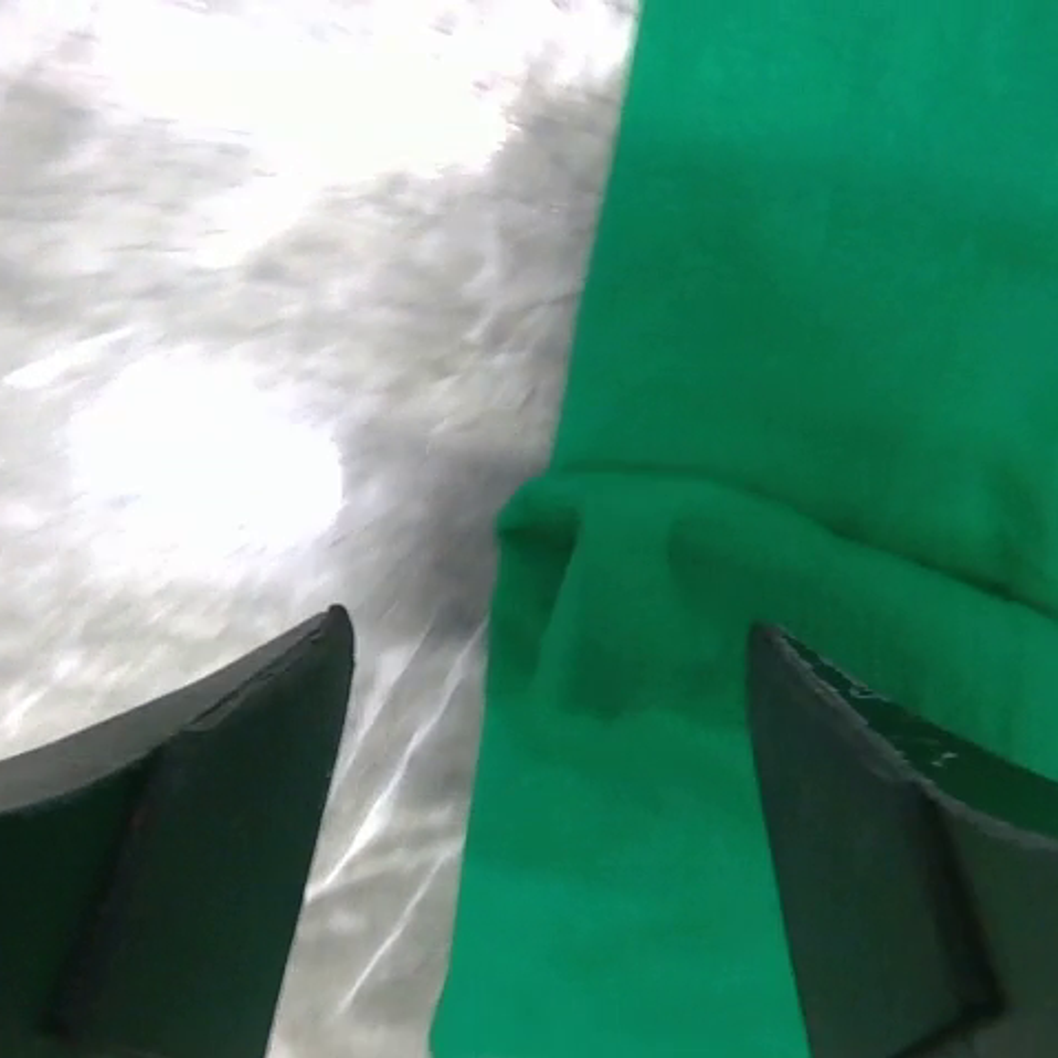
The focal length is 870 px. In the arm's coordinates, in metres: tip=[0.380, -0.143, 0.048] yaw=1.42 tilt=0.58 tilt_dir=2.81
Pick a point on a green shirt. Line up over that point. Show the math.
Green shirt: at (873, 330)
Where the gripper would land: (538, 577)
Gap right in the image ≈ 0.064 m
Gap up in the image ≈ 0.049 m
Image right, in the arm's axes = (cos(yaw), sin(yaw)) = (cos(1.42), sin(1.42)) = (0.150, 0.989)
Image up, in the arm's axes = (-sin(yaw), cos(yaw)) = (-0.989, 0.150)
Move = gap right * image right + gap up * image up = 0.064 * (0.150, 0.989) + 0.049 * (-0.989, 0.150) = (-0.039, 0.071) m
Target = tip + move = (0.380, -0.143) + (-0.039, 0.071) = (0.341, -0.072) m
Distance to move = sqrt((-0.039)^2 + 0.071^2) = 0.081 m
Lined up before moving (within 0.02 m)? 0.081 >= 0.02, so no
